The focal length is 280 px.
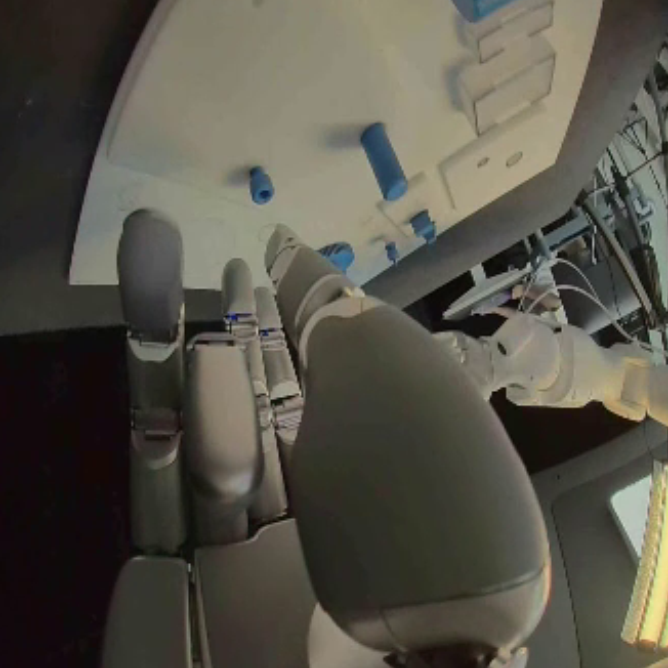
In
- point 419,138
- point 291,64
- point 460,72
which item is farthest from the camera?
point 419,138

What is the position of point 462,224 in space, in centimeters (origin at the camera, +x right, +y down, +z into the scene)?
(19.7, -13.8, 39.0)

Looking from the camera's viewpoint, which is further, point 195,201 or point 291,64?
point 195,201

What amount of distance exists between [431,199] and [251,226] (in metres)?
0.18

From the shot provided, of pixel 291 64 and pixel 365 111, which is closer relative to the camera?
pixel 291 64

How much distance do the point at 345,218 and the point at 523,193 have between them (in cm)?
32.0

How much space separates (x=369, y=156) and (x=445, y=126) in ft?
0.27

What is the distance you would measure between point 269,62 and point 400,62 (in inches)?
2.82

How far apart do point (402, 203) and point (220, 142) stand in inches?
7.07

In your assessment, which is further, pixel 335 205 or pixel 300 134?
pixel 335 205

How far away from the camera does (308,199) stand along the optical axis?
0.684ft

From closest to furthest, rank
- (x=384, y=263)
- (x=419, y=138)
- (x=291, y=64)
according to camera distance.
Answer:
(x=291, y=64) < (x=419, y=138) < (x=384, y=263)

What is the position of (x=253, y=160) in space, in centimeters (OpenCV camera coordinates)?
(-4.8, -8.3, 15.0)

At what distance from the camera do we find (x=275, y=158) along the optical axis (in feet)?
0.51

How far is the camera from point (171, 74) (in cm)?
8.4

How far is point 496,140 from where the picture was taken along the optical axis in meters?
0.20

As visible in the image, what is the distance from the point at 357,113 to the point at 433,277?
539mm

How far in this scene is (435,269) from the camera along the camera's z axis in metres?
0.58

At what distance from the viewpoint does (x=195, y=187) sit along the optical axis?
147 millimetres

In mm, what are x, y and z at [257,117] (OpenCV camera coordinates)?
(-40, -91, 125)

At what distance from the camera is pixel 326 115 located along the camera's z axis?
141 millimetres

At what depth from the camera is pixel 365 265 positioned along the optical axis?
0.39m

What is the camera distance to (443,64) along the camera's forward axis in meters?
0.13
